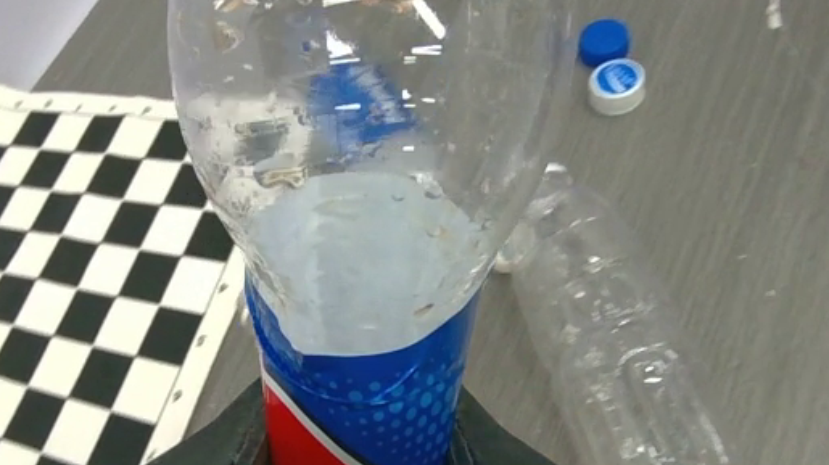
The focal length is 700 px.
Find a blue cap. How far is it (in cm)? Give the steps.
Pixel: (602, 45)
Edge pixels: (580, 48), (629, 32)
Size in the image = sqrt((629 - 580)^2 + (48 - 32)^2) = 52 px
True size: about 3.0 cm
Depth = focal length * true size / size in the image = 700 * 3.0 / 52 = 40.4 cm
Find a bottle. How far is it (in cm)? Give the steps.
Pixel: (593, 303)
Edge pixels: (543, 361), (670, 309)
Size in the image = sqrt((670 - 543)^2 + (361 - 309)^2) = 137 px
True size: about 6.0 cm
Depth = focal length * true size / size in the image = 700 * 6.0 / 137 = 30.7 cm
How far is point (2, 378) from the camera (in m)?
0.469
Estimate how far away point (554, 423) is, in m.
0.345
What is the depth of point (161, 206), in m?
0.495
